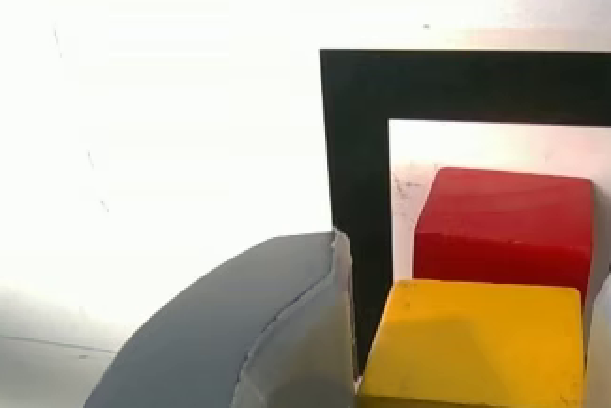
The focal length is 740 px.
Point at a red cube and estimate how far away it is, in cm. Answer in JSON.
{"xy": [489, 226], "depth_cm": 16.9}
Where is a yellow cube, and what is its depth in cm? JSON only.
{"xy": [472, 380], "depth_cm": 12.5}
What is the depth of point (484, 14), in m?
0.175
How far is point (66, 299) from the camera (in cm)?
26.6
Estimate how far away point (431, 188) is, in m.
0.203
